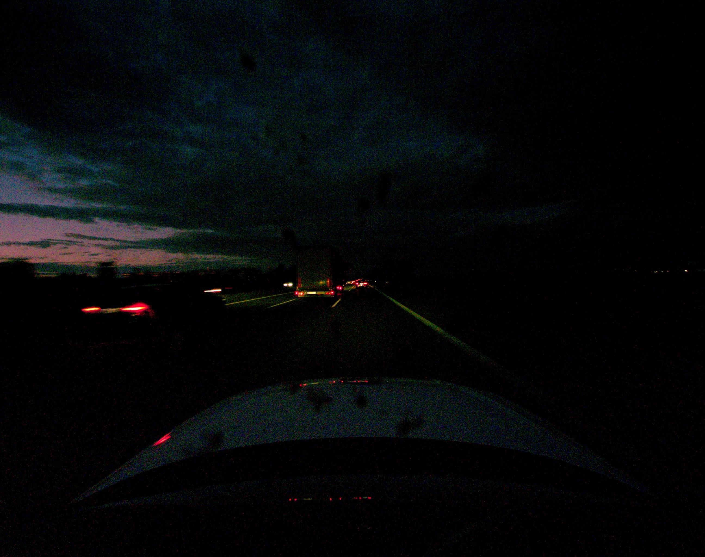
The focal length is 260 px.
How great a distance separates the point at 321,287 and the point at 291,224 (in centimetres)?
450

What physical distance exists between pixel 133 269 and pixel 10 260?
14.1 meters

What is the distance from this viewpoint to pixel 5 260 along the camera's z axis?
84.0 feet

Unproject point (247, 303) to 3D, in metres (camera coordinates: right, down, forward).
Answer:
(-7.48, 1.77, 17.88)

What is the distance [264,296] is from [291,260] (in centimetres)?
969

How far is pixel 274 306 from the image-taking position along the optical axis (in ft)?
51.3

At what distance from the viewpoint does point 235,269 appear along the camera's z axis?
7098cm

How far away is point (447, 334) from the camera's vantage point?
7.04 meters

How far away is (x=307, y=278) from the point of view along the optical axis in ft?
57.8

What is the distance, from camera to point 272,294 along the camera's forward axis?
27.9 metres

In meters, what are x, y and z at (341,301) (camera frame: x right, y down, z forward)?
(-1.10, 1.66, 18.09)

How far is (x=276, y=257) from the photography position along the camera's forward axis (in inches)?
688

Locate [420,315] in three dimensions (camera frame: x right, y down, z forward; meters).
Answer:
(2.51, 1.53, 10.56)

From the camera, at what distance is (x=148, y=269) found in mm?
42457

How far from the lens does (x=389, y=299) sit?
19.4 metres

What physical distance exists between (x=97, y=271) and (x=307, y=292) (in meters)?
31.5

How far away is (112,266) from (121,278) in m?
7.12
